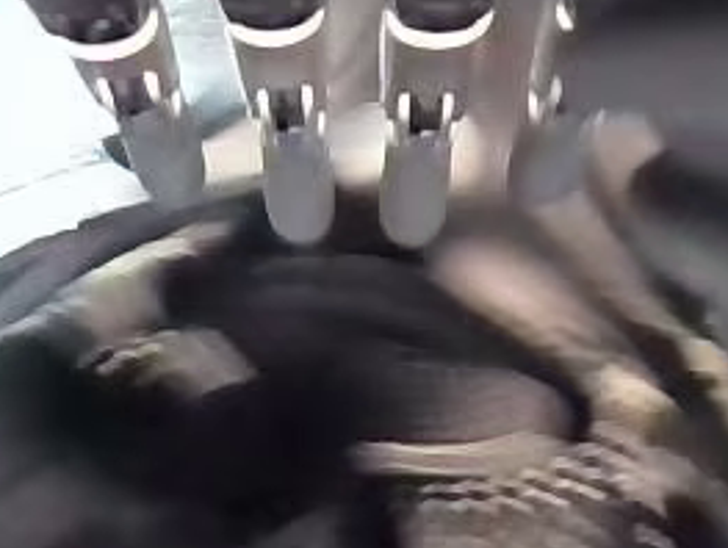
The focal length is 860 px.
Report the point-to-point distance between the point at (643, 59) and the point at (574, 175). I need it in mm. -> 97 mm
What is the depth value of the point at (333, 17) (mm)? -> 143 mm
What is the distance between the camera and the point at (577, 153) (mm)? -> 154 mm
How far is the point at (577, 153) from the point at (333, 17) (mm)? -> 47 mm
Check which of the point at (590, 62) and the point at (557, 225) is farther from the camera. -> the point at (557, 225)
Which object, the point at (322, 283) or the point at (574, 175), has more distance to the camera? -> the point at (322, 283)
